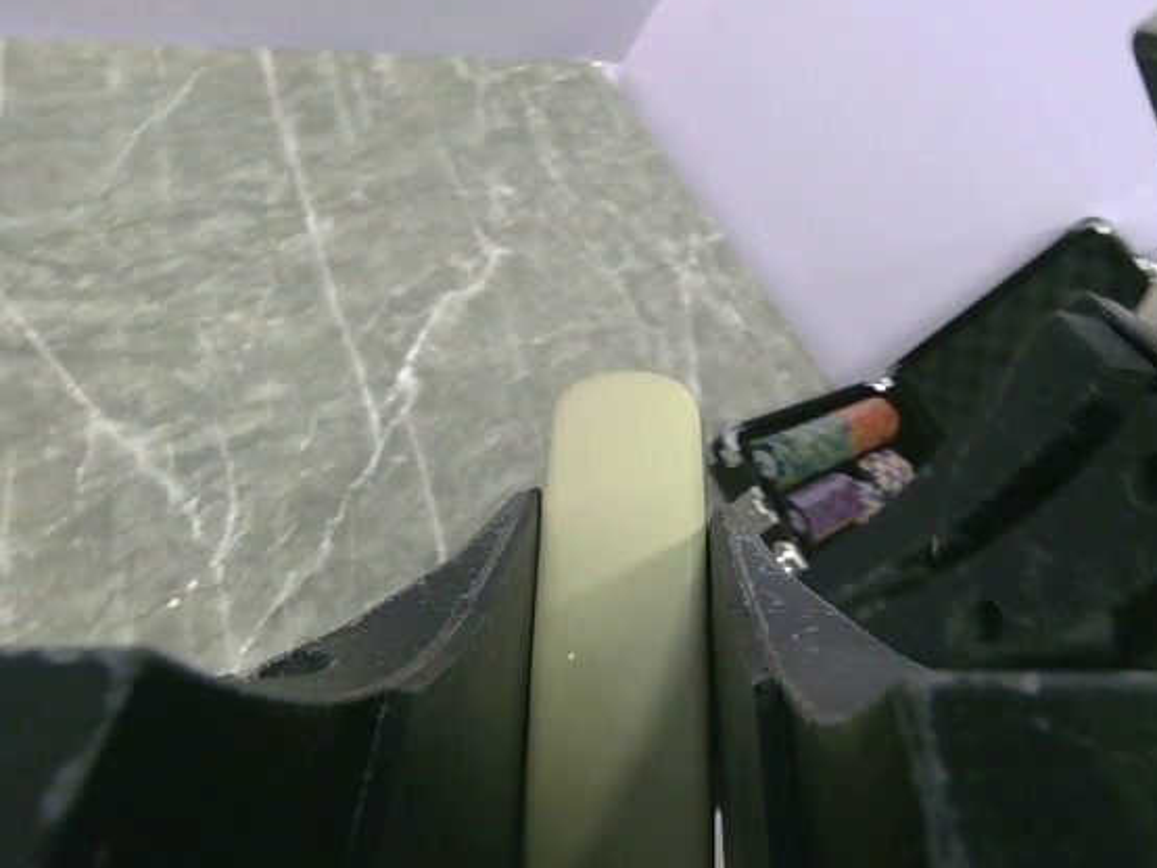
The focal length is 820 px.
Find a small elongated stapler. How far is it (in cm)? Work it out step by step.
Position in the image: (619, 439)
Edge pixels: (533, 644), (704, 644)
Apparent span = 704 - 533 = 171 px
Real span ~ 2.6 cm
Distance = focal length * real span / apparent span = 820 * 2.6 / 171 = 12.5 cm
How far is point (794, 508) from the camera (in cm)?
54.9
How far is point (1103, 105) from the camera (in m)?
0.570
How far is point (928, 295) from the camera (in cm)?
68.8
